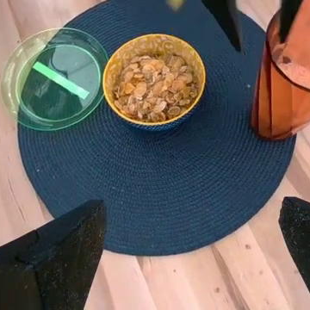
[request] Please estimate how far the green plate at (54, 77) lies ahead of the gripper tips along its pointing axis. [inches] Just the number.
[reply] 12.5
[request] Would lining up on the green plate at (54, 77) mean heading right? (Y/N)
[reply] N
